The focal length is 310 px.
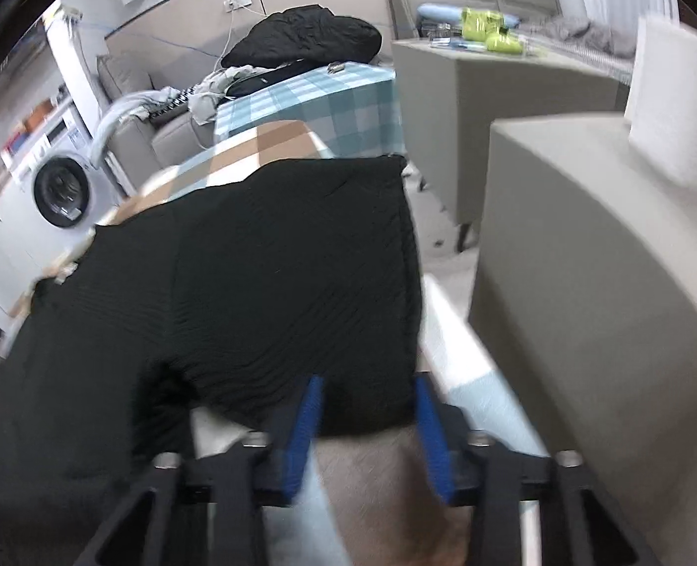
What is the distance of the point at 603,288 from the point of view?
12.5cm

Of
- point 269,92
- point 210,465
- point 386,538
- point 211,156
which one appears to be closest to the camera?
point 210,465

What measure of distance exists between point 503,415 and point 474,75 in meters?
0.498

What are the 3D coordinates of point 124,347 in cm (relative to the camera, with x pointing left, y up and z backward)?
(15.2, -4.0, -15.9)

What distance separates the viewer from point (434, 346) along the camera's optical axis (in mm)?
139

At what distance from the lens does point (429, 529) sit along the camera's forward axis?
8.8cm

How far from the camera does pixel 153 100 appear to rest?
110.6cm

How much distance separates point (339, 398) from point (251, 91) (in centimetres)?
135.7

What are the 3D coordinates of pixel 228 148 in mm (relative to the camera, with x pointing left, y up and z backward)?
(171, 193, -377)

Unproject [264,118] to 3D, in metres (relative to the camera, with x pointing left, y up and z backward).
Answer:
(0.247, 0.476, -0.759)

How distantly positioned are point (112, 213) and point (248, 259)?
15.63 inches

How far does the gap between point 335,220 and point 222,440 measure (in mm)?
144

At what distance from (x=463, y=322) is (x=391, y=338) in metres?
0.039

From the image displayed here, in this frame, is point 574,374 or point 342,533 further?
point 574,374

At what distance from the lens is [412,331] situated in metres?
0.137

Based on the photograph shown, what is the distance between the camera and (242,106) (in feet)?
3.074

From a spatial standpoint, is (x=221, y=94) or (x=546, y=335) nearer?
(x=546, y=335)

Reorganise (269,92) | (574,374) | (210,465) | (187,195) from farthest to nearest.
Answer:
(269,92), (187,195), (574,374), (210,465)

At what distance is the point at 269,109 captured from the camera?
79.7 centimetres

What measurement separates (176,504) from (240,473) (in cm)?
2.0

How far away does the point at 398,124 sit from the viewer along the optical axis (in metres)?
0.876

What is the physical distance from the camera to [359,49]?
1.111m

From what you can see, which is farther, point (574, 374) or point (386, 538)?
point (574, 374)
